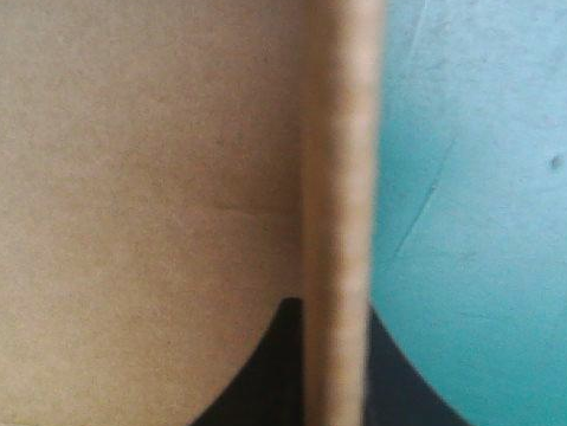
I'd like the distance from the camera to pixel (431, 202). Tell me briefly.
I'd estimate 179 mm.
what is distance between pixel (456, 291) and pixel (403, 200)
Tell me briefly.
Somewhere around 36 mm.
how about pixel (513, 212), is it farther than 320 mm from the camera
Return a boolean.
false
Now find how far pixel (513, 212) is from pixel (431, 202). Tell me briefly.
Around 25 mm.
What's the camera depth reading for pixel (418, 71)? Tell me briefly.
Looks like 166 mm.
